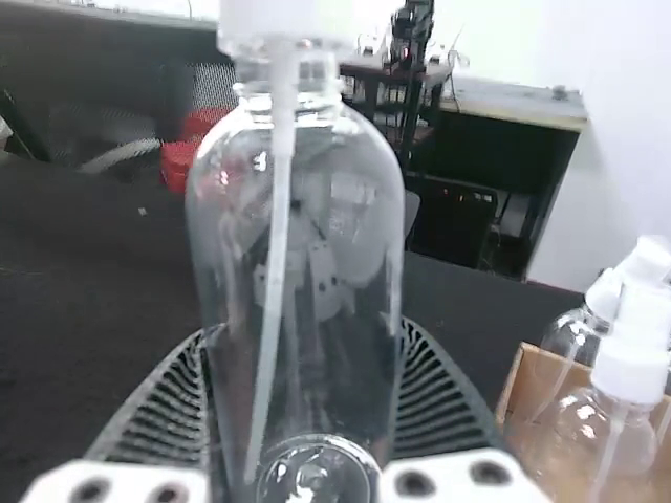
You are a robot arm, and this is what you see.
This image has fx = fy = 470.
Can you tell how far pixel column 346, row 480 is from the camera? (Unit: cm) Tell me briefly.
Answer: In camera coordinates, pixel column 346, row 480 has a depth of 11.1 centimeters.
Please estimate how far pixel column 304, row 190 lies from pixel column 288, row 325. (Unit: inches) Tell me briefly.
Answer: Measured in 3D, the distance from pixel column 304, row 190 to pixel column 288, row 325 is 1.2 inches.
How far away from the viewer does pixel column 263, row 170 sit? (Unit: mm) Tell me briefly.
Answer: Measured from the camera, pixel column 263, row 170 is 93 millimeters away.
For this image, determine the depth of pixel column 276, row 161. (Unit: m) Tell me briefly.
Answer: From the lens, pixel column 276, row 161 is about 0.092 meters away.
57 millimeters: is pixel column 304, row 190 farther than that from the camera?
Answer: Yes
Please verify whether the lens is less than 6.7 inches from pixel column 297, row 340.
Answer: Yes
